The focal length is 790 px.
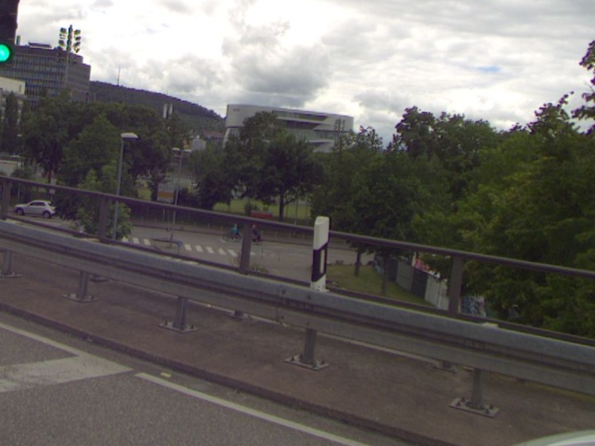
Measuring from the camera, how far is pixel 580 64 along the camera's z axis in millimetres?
25340

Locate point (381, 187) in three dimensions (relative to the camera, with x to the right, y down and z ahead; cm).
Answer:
(530, -232, 5495)

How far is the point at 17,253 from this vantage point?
26.6 ft

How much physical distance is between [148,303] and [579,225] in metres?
17.3

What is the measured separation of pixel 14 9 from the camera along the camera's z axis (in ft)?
28.5

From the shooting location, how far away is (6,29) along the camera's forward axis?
8750mm

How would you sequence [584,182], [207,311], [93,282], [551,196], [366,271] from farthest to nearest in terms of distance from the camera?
[366,271] → [551,196] → [584,182] → [93,282] → [207,311]

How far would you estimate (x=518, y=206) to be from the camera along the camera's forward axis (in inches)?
976

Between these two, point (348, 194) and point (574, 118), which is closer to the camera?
point (574, 118)

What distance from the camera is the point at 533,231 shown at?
2394cm

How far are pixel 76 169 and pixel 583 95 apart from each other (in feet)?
109

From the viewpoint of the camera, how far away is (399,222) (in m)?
56.9

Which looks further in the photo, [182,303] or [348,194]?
[348,194]

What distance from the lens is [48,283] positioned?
8709mm

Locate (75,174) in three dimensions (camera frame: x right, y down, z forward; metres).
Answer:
(-14.93, -3.08, 51.65)

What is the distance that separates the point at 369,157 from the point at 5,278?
53.5m

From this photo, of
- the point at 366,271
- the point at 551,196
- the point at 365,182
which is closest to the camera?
the point at 551,196

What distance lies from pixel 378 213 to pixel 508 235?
96.5ft

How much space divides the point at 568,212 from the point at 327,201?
3803 centimetres

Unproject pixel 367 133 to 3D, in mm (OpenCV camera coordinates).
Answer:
(5173, -6818, 64266)

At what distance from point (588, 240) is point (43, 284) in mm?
15091

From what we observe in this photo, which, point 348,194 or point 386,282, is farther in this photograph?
point 348,194

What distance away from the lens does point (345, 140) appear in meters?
64.1
